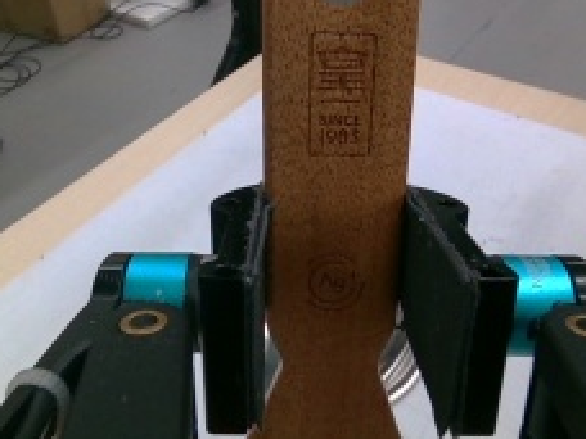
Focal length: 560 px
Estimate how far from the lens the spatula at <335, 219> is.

9.8 centimeters.

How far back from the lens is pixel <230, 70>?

148.6 centimeters.

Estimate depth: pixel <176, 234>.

46.2 centimeters.

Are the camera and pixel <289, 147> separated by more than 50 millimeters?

Yes.

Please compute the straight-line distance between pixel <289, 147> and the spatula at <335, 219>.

1.5 centimeters.

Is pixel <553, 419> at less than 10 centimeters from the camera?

Yes.

